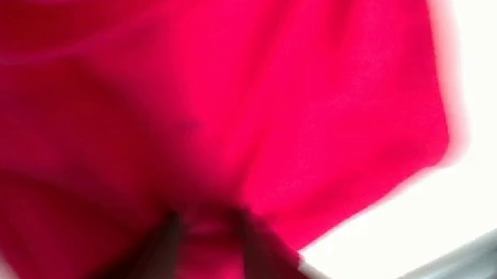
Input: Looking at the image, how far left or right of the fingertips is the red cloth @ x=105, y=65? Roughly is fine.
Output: 0.03 metres to the left
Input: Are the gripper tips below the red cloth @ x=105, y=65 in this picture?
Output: yes
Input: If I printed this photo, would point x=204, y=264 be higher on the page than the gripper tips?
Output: no
